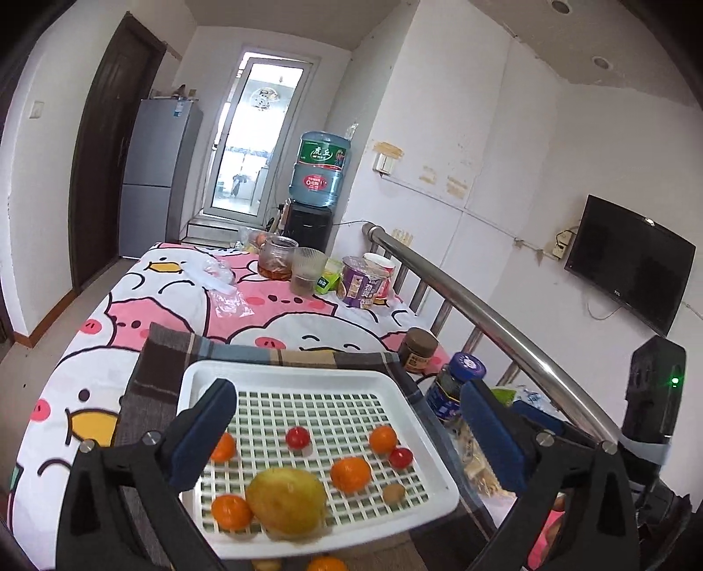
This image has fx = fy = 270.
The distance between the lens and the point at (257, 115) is seven feet.
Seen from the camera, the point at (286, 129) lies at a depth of eight feet.
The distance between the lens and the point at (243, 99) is seven feet.
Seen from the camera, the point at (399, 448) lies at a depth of one foot.
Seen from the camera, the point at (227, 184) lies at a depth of nine feet.
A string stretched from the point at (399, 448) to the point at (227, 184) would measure ten feet.
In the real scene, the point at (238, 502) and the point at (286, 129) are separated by ten feet, point to point.
